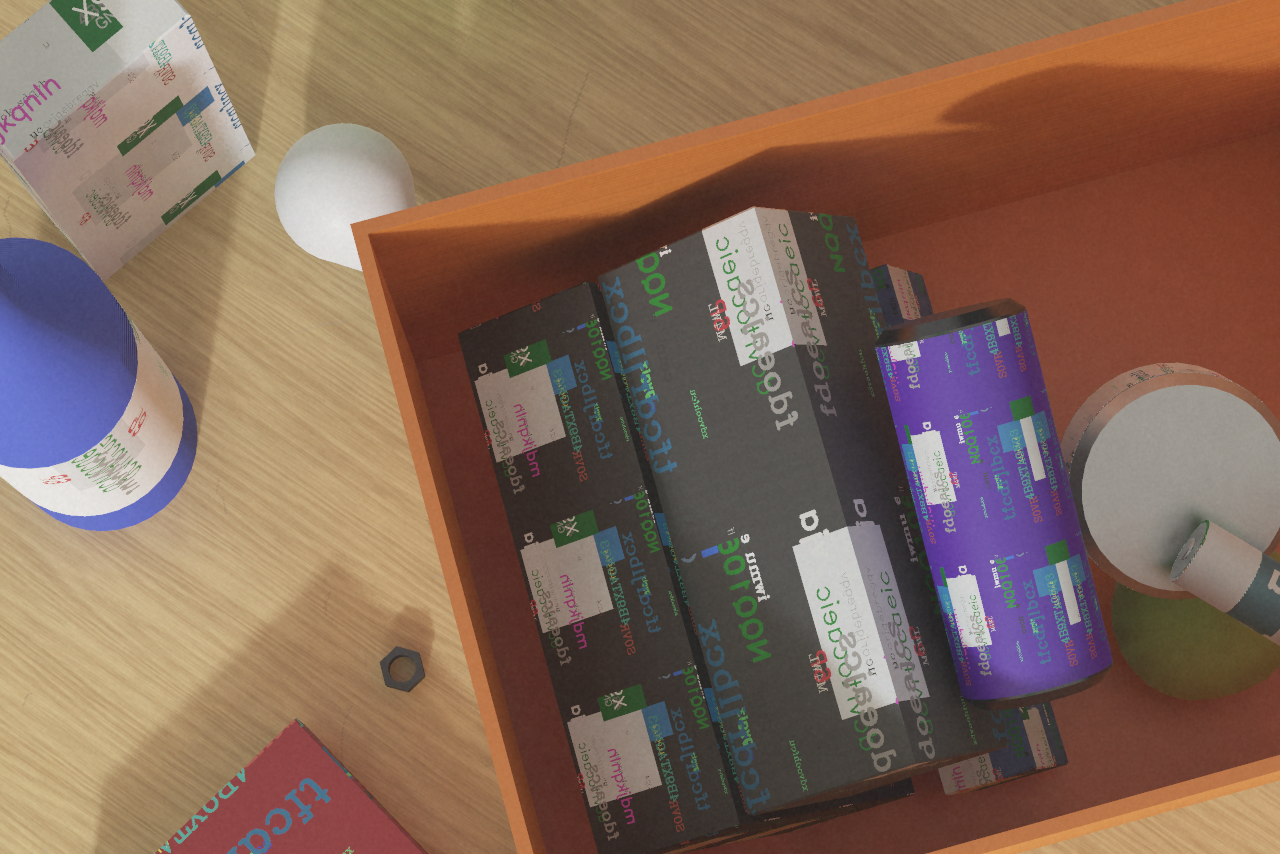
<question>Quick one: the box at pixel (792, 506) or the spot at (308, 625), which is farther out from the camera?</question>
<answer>the spot at (308, 625)</answer>
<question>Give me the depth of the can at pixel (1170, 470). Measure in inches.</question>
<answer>around 44.8 inches</answer>
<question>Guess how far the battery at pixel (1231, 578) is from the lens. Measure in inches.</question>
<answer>around 44.0 inches</answer>
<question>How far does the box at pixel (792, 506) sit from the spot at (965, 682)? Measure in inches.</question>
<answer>around 3.3 inches</answer>
